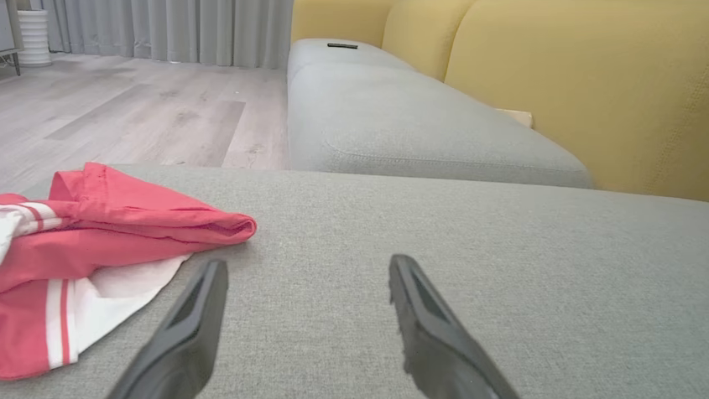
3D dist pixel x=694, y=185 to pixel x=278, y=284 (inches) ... 33.7
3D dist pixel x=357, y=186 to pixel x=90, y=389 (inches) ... 13.6
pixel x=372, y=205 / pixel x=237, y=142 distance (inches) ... 58.7
